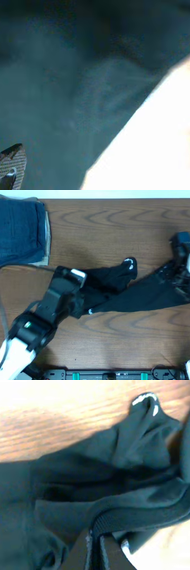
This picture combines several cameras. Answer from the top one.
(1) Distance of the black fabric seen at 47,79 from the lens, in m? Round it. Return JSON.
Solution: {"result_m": 0.16}
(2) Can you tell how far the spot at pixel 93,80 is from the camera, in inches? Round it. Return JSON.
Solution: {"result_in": 6}
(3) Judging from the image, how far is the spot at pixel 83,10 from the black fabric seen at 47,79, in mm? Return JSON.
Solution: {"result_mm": 68}
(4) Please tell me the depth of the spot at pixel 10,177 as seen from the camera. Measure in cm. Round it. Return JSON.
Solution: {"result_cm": 9}
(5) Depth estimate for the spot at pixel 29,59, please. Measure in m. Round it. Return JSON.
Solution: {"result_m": 0.15}
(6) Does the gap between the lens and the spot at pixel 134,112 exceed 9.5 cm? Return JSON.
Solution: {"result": true}
